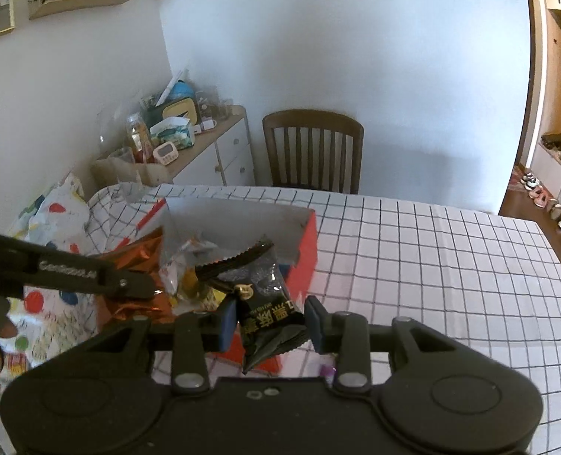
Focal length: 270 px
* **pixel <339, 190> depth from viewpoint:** 116.6 centimeters
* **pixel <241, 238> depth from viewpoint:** 46.3 centimeters
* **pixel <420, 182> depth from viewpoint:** 113.1 centimeters
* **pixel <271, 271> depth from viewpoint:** 14.8 centimeters
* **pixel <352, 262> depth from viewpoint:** 43.9 centimeters
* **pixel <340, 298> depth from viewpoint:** 38.6 centimeters
